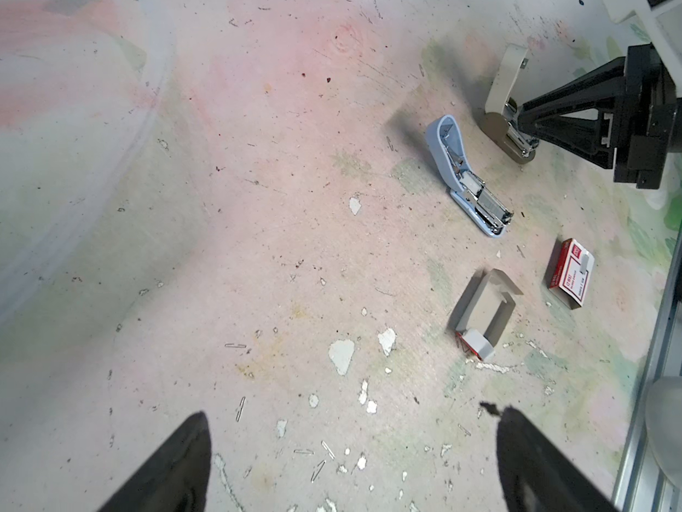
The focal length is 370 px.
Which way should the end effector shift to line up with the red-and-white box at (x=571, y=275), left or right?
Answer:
That's right.
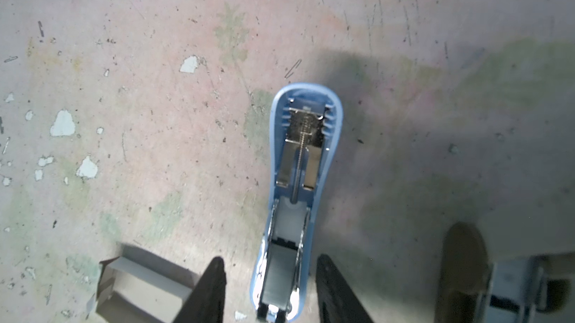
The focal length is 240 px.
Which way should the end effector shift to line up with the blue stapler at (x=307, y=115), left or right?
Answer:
That's right.
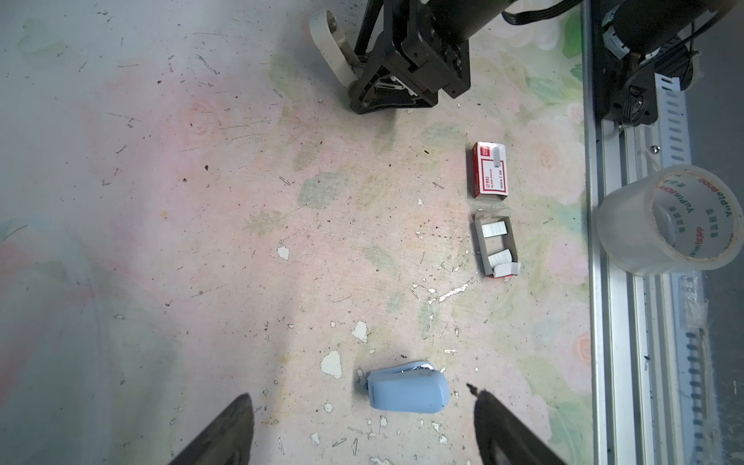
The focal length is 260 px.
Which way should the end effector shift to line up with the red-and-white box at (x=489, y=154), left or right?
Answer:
That's right.
